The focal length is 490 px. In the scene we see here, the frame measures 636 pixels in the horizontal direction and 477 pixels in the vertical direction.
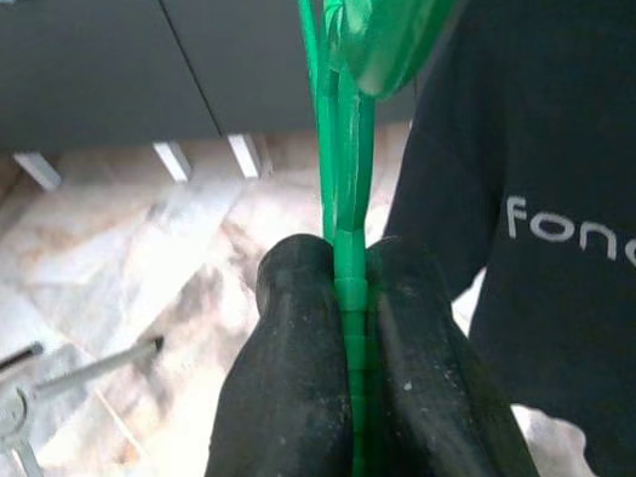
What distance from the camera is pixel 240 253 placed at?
40.82 inches

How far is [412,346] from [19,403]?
2.253ft

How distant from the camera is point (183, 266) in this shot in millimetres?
1053

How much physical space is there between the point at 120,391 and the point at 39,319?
305 mm

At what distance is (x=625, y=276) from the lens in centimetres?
33.2

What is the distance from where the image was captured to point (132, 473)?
0.820 metres

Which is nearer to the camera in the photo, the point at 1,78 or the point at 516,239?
the point at 516,239

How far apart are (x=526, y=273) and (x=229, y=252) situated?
0.750m

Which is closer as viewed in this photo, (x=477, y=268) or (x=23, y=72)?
(x=477, y=268)

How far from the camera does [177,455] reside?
822 millimetres

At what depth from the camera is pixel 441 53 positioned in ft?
1.001

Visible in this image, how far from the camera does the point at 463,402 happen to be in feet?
0.191

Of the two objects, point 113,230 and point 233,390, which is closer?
point 233,390

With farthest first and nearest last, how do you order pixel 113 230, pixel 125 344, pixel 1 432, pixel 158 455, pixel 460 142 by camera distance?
1. pixel 113 230
2. pixel 125 344
3. pixel 158 455
4. pixel 1 432
5. pixel 460 142

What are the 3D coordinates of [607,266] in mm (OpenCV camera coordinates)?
(197, 19, 335)

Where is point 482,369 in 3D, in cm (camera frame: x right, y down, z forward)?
(2.1, 1.7, 6.3)

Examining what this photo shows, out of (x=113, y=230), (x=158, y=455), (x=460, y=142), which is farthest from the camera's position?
(x=113, y=230)

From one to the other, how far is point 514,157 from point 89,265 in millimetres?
1045

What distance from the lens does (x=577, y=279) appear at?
35.9 cm

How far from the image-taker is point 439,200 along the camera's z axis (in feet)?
1.203

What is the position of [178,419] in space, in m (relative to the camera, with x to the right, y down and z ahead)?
(-0.249, 0.323, 0.858)

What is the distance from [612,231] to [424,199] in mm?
125

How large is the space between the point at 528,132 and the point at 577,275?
125mm
